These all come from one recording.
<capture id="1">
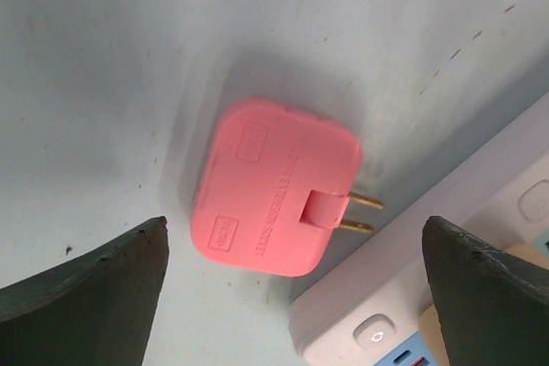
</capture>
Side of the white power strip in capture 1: right.
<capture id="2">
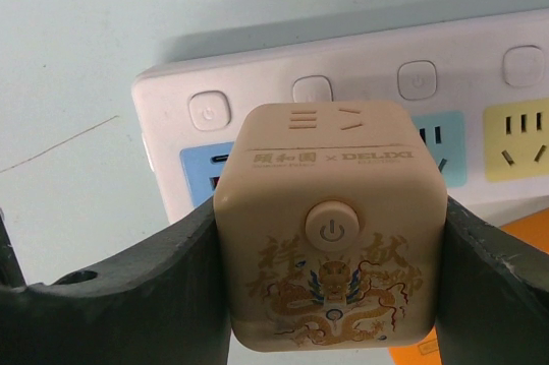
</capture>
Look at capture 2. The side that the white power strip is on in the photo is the right.
